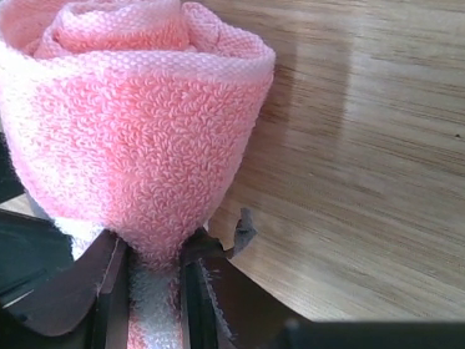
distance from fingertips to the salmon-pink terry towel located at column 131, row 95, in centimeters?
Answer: It's 5.7 centimeters.
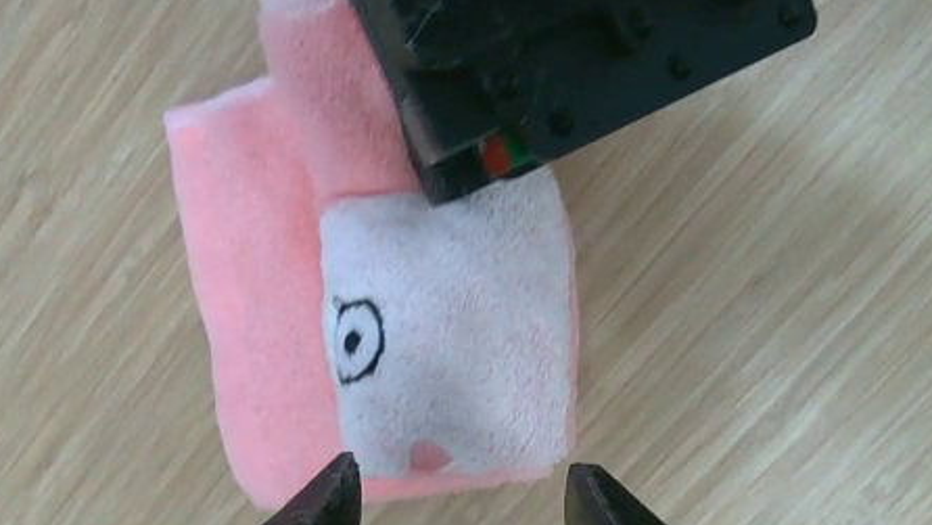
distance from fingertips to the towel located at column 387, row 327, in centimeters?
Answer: It's 6.0 centimeters.
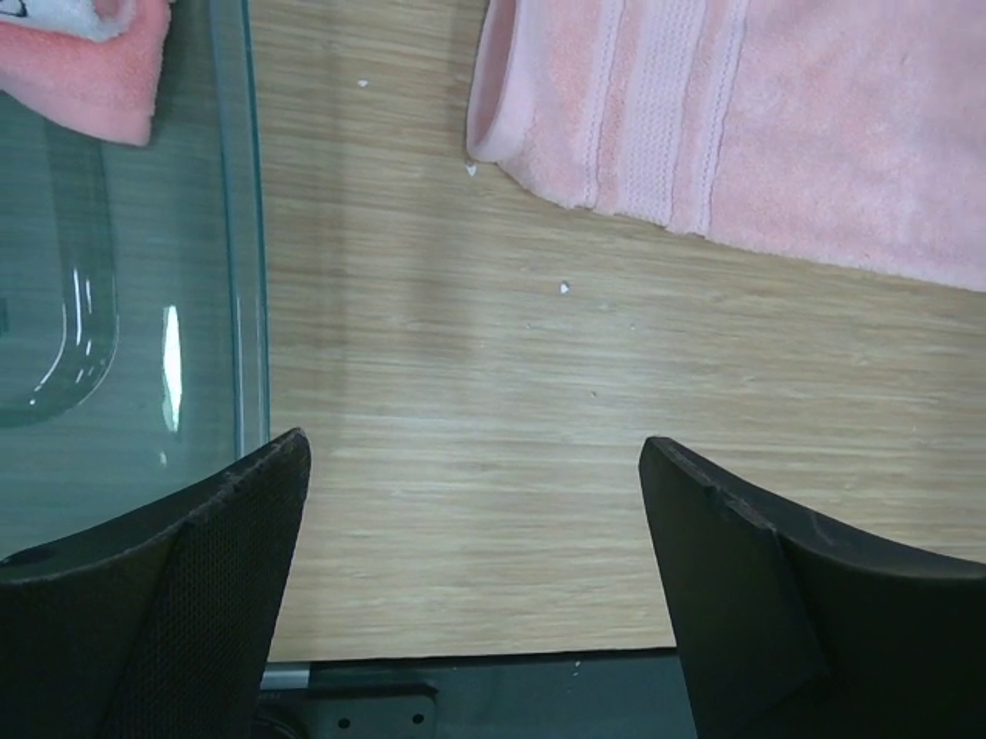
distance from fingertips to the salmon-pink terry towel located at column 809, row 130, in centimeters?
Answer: It's 29.4 centimeters.
